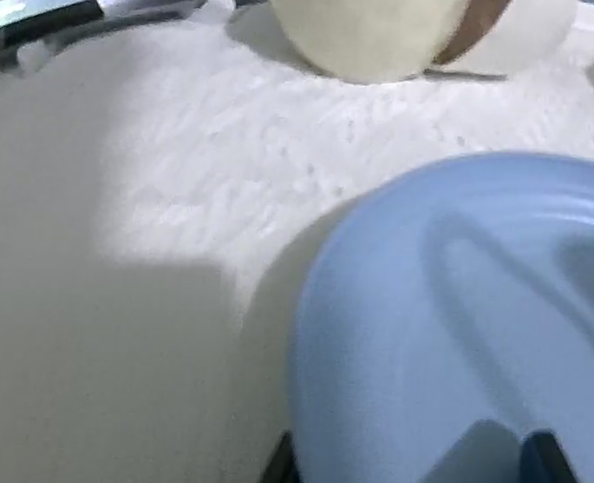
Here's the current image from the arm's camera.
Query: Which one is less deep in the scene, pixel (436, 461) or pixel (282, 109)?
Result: Pixel (436, 461).
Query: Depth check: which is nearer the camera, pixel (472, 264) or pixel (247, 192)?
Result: Pixel (472, 264).
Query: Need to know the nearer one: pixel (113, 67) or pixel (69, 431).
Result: Pixel (69, 431).
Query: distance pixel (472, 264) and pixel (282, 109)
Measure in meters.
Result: Around 0.132 metres.
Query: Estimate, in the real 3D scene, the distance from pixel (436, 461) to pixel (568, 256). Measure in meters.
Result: Around 0.095 metres.
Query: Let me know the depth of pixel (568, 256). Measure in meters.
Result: Around 0.170 metres.
